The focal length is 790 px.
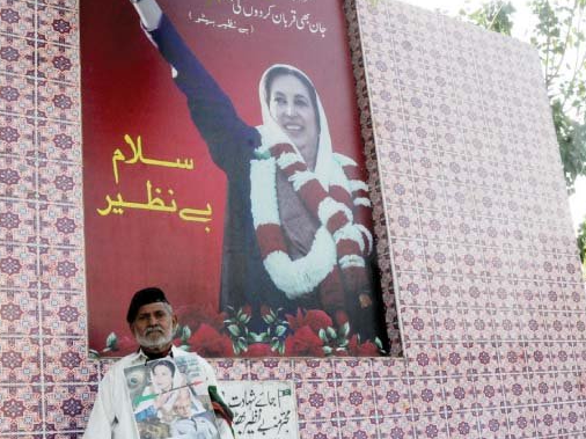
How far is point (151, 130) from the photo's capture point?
3703 mm

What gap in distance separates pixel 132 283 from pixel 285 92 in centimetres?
138

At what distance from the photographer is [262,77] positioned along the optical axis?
13.6 feet

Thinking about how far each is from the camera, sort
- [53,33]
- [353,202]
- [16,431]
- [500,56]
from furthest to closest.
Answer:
[500,56] → [353,202] → [53,33] → [16,431]

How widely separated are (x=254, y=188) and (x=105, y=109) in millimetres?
805

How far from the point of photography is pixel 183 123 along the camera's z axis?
3813mm

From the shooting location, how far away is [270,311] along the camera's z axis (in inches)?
147

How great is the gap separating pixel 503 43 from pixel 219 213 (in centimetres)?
254

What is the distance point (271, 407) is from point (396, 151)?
1.67 metres

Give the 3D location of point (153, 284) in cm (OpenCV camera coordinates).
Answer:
(-62, 29, 349)

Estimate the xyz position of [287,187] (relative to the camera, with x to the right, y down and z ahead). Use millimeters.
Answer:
(-27, -163, 3988)

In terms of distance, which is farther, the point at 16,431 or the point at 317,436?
the point at 317,436

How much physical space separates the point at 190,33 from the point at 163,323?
67.9 inches

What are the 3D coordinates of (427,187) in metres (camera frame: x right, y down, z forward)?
(0.76, -0.18, 4.45)

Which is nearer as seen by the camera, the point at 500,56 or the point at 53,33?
the point at 53,33

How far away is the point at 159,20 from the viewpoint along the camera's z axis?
389 cm

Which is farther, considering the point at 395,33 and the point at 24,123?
the point at 395,33

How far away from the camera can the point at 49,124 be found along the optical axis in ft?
11.1

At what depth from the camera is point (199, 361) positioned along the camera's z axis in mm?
2923

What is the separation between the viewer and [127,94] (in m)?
3.69

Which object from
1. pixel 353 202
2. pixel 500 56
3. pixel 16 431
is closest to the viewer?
pixel 16 431

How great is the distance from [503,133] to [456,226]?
2.75 ft

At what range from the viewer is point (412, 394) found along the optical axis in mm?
3949
